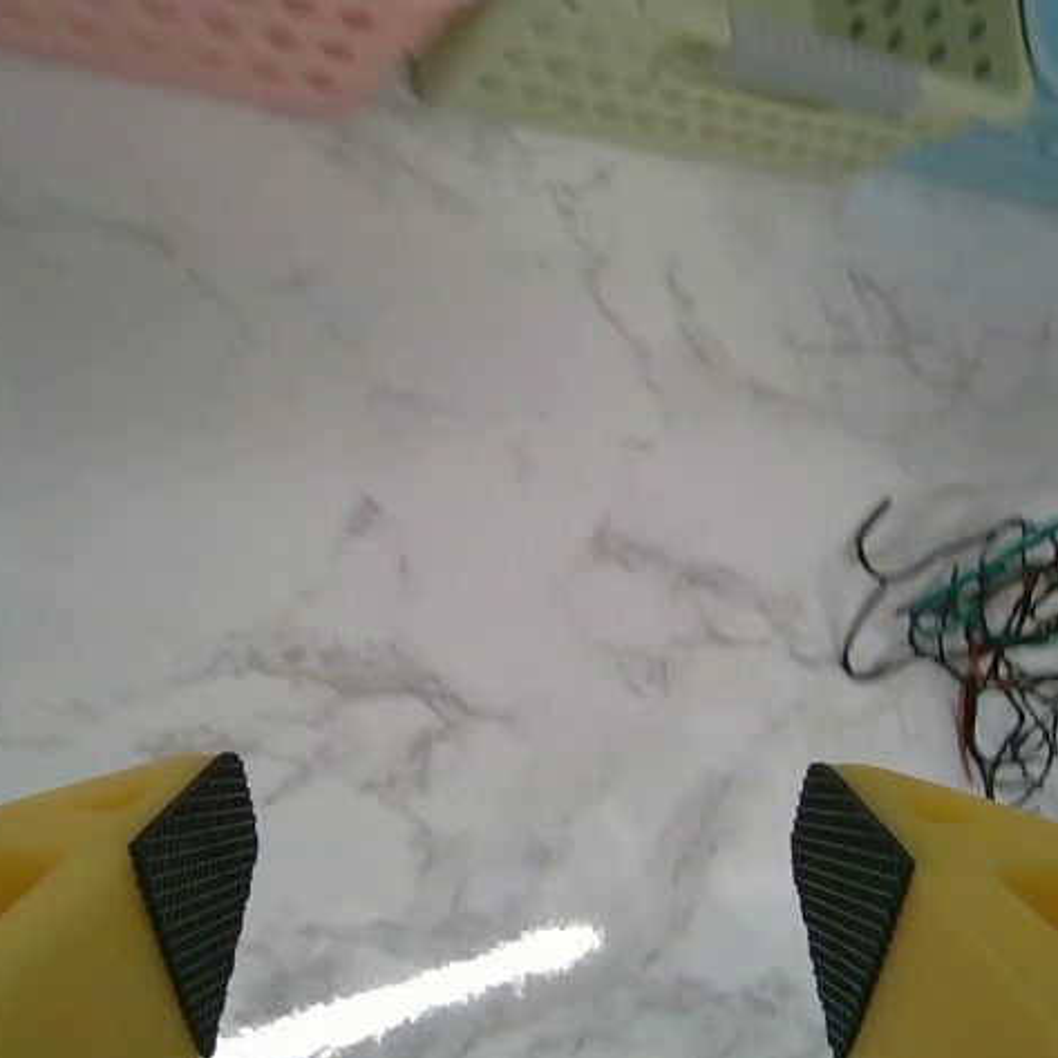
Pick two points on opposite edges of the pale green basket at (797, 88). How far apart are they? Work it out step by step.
Actual size ≈ 21.1 cm
Edge pixels: (419, 90), (1030, 90)
Apparent size = 1030 - 419 = 611 px
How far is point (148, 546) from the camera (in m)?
0.23
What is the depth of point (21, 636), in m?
0.21
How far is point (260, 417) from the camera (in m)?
0.25
